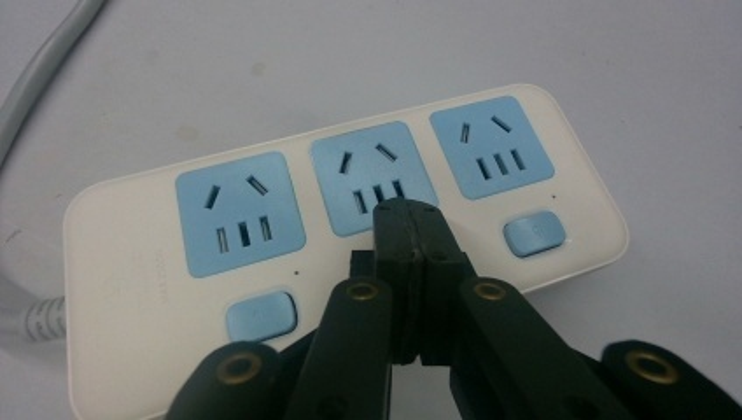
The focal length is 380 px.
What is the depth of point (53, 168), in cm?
14.8
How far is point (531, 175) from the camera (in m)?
0.125
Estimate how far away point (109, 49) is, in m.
0.170
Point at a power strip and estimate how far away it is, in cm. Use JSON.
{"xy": [212, 240], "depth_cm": 11.0}
